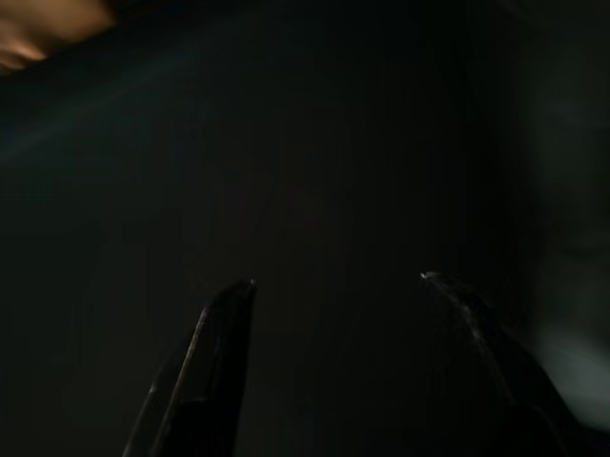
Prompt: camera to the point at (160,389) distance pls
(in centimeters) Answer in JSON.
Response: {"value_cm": 7.1}

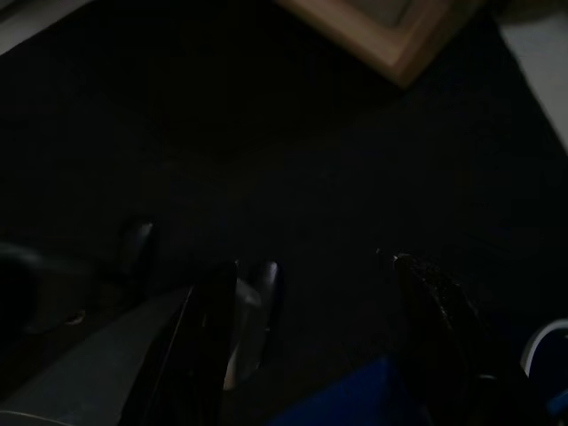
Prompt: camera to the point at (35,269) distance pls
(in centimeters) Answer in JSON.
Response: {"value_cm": 32.1}

